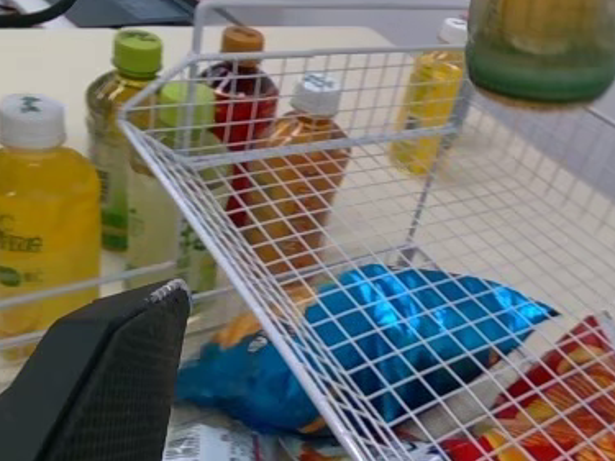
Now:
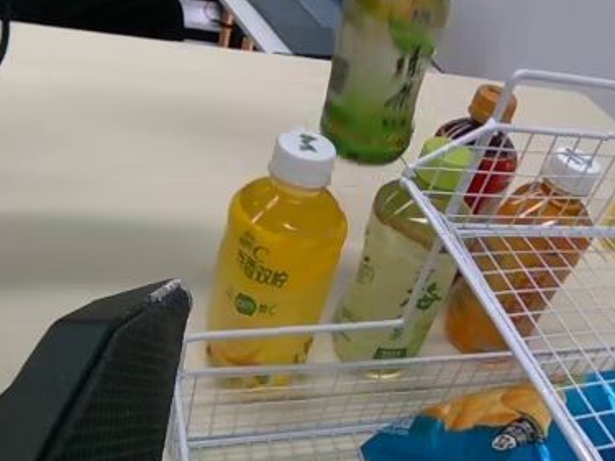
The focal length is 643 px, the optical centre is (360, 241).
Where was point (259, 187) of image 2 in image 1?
out of view
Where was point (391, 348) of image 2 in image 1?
hidden
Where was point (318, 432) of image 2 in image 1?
hidden
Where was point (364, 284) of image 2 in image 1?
[138, 236]
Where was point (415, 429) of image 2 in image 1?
[204, 357]
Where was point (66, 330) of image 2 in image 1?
on the gripper
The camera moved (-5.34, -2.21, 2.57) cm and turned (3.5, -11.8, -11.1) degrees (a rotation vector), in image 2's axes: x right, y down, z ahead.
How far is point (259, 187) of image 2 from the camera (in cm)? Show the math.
In image 1: out of view, so can't triangulate
Depth ≈ 32.0 cm
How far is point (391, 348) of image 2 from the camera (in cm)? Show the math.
In image 1: hidden, so can't triangulate
Depth ≈ 39.1 cm
